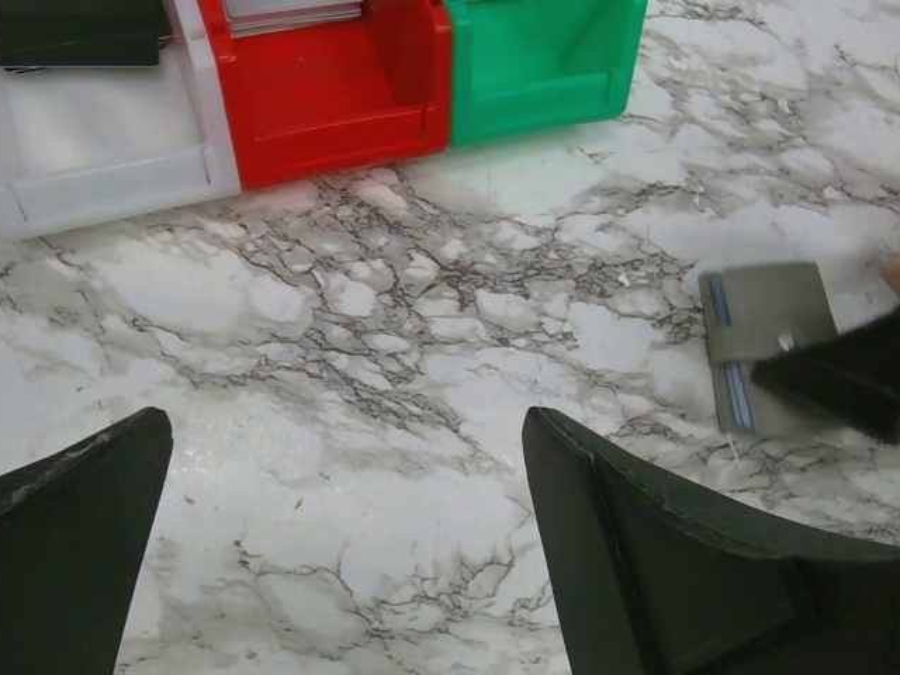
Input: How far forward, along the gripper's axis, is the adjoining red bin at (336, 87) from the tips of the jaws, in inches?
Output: Looks like 11.2 inches.
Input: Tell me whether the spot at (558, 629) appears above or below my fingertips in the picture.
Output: In the picture, the spot at (558, 629) is below the fingertips.
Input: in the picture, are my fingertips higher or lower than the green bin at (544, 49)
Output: In the picture, the fingertips appear lower than the green bin at (544, 49).
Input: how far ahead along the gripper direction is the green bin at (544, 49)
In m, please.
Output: Estimated 0.334 meters.
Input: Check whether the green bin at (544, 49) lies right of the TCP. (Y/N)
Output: Y.
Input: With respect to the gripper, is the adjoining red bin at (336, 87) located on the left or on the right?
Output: Hmm, left.
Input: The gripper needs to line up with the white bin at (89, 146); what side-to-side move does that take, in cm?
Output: About 15.5 centimeters to the left, I think.
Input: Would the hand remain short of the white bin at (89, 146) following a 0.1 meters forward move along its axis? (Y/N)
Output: Y.
